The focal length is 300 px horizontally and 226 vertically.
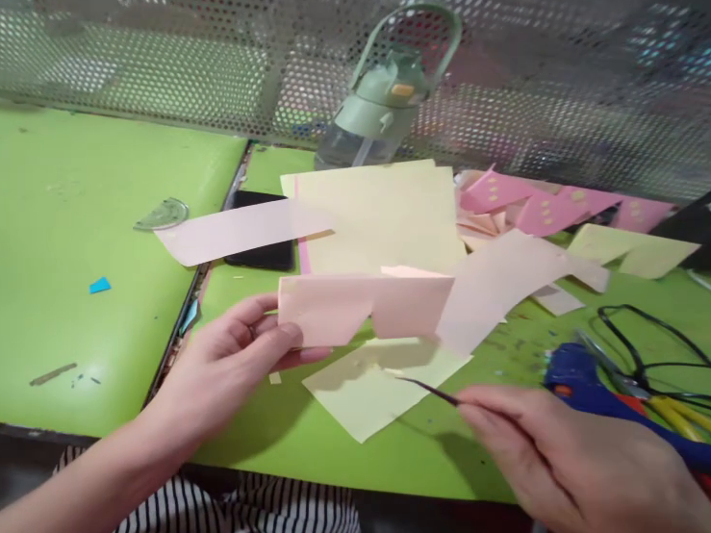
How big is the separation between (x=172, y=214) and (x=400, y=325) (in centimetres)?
29.2

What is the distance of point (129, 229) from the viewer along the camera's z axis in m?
0.288

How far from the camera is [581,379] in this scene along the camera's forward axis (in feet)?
1.172

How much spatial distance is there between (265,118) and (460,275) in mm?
420

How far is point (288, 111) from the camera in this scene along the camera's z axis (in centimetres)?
51.3

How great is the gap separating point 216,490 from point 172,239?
0.509 metres

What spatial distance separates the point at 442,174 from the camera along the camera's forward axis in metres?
0.513

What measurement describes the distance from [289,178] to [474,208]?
26.5 centimetres

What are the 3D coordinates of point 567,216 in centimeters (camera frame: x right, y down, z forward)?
(25.5, -8.0, 55.3)

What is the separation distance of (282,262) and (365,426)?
21.5 centimetres

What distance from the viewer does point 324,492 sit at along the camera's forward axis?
0.411 metres

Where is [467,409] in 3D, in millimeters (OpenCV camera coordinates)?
(55, 99, 182)

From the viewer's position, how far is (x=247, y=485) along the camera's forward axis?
1.330ft

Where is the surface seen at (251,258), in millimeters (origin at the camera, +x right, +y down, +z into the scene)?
(-110, -14, 323)

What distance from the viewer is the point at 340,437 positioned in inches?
9.11

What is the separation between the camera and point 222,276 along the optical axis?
0.294 m

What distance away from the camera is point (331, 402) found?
0.247 meters

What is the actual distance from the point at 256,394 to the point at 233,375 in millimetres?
99
